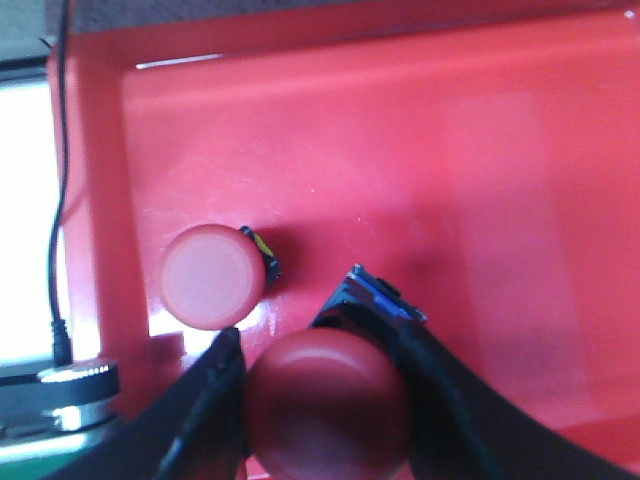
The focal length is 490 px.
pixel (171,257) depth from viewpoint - 17.4 cm
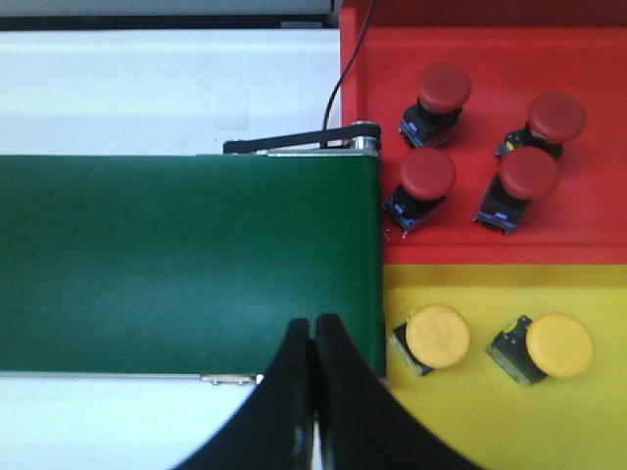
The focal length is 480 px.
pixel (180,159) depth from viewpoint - 33.6 cm
